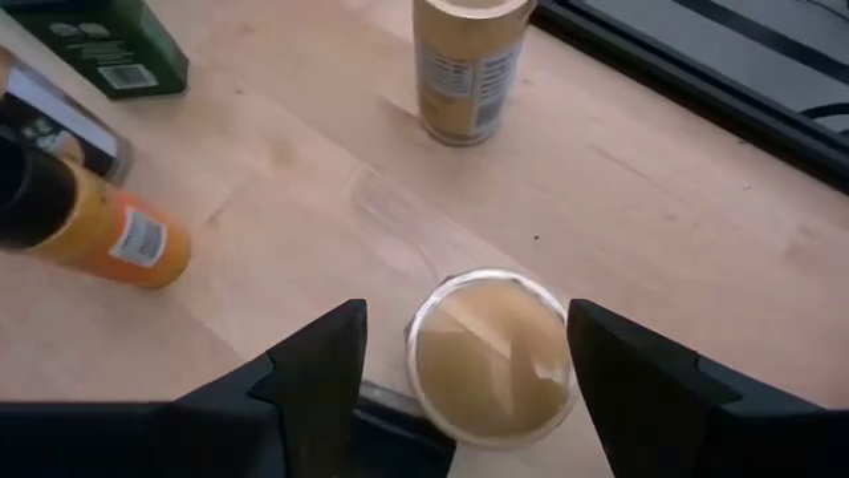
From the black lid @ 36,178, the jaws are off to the right as seen in the photo.
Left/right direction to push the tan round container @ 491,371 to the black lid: left.
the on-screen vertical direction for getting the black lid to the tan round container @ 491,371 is down
